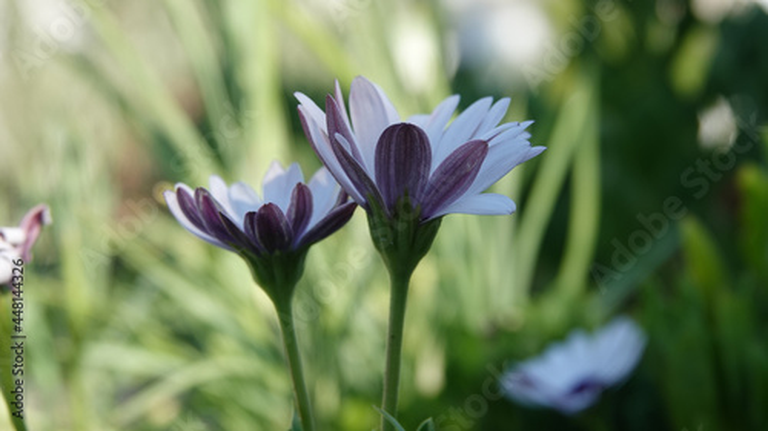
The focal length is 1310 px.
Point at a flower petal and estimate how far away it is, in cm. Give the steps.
Location: (327, 155)
Edge pixels: (298, 108), (361, 204)
Size in the image = sqrt((361 - 298)^2 + (204 - 108)^2) = 115 px
Real size: about 2.2 cm
Distance from the camera = focal length * real size / size in the image = 1310 * 2.2 / 115 = 25.1 cm
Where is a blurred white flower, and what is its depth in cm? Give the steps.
Location: (578, 368)
Edge pixels: (510, 398), (645, 338)
Size in the image = sqrt((645 - 510)^2 + (398 - 338)^2) = 148 px
Real size: about 5.8 cm
Distance from the camera = focal length * real size / size in the image = 1310 * 5.8 / 148 = 51.3 cm
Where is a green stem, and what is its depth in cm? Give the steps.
Location: (393, 345)
Edge pixels: (387, 430), (400, 273)
Size in the image = sqrt((400 - 387)^2 + (430 - 273)^2) = 158 px
Real size: about 3.2 cm
Distance from the camera = focal length * real size / size in the image = 1310 * 3.2 / 158 = 26.5 cm
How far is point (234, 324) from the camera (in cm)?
66.9
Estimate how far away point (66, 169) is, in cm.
58.3
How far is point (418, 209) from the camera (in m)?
0.264
